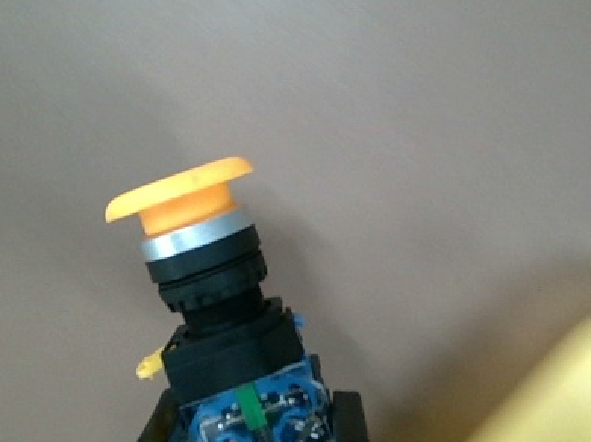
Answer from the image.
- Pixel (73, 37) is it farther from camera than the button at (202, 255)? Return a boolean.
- True
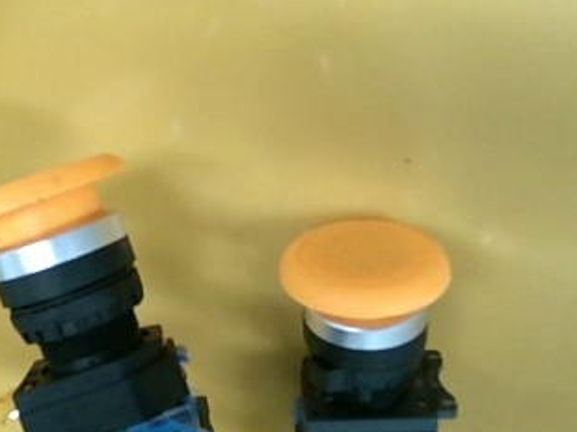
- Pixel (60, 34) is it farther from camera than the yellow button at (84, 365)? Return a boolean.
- True
